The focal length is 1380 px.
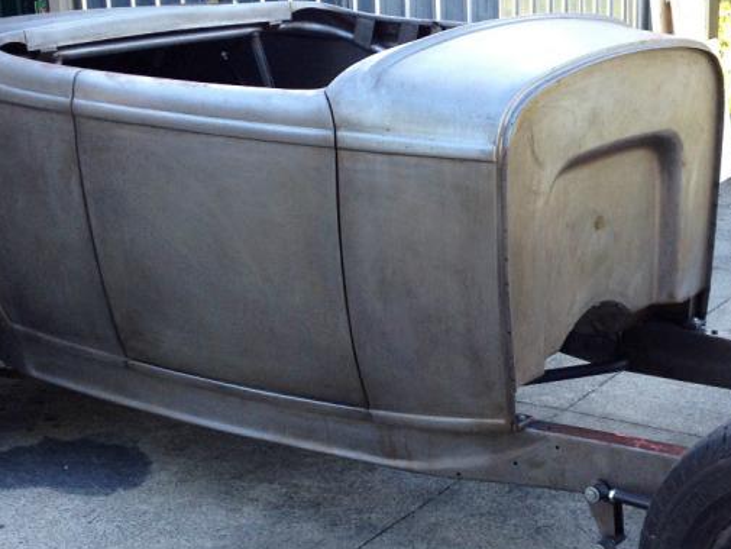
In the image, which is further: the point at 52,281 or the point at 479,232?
the point at 52,281

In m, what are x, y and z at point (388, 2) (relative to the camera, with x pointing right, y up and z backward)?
(0.13, 1.44, -7.39)

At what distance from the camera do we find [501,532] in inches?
157

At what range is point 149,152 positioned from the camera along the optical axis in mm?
3753

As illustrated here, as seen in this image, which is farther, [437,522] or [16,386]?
[16,386]

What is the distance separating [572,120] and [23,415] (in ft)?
8.31

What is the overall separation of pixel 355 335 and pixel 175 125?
74 centimetres

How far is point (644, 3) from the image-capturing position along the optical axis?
8.00 meters

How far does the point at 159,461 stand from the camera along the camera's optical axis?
15.0ft

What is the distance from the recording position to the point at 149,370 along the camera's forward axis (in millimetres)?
4018

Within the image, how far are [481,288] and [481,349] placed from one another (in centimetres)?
16

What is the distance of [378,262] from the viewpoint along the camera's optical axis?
3391mm

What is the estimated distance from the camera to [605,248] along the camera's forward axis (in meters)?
3.68

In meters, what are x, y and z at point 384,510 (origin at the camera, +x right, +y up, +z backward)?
(0.06, -0.71, -4.17)

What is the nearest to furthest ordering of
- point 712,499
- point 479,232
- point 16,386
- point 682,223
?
1. point 712,499
2. point 479,232
3. point 682,223
4. point 16,386

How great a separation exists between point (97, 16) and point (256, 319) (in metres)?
1.52

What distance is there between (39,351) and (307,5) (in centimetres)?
164

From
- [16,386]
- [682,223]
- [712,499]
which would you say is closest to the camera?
[712,499]

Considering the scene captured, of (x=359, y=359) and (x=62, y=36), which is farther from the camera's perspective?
(x=62, y=36)

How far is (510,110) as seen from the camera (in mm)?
3174

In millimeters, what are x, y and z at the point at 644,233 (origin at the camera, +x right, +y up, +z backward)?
(784, 115, -3835)

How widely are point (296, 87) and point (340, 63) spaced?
210 millimetres

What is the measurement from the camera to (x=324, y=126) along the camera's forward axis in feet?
11.2
